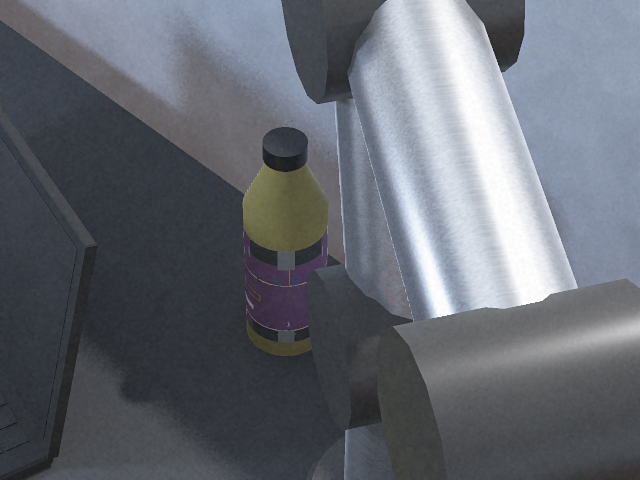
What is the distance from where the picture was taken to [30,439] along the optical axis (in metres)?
1.023

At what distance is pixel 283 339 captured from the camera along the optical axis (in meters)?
1.081

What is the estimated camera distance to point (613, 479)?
579 millimetres

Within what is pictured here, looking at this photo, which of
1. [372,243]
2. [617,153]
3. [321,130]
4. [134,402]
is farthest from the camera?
[321,130]

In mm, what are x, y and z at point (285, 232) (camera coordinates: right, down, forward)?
(-23, -5, 1006)

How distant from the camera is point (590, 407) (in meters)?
0.568

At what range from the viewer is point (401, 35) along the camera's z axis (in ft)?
2.291

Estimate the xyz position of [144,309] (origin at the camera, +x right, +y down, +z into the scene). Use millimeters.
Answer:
(-131, 52, 1125)

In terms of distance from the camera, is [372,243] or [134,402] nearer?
[372,243]

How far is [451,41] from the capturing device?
0.693 metres

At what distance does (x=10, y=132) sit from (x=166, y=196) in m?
0.249

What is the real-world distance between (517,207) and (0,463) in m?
0.504

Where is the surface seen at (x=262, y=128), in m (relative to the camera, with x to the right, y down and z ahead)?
(-0.049, -0.096, 1.293)

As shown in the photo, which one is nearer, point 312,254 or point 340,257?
point 312,254

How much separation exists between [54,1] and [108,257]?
1.266ft

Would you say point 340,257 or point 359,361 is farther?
point 340,257

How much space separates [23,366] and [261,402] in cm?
16.8

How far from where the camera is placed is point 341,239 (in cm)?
129.1

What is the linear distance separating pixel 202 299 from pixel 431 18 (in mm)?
477

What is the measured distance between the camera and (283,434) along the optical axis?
3.424ft

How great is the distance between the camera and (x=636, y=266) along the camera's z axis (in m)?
1.034

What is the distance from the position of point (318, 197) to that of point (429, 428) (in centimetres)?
45.6

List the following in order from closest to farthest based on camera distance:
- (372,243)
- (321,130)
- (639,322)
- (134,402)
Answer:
(639,322)
(372,243)
(134,402)
(321,130)
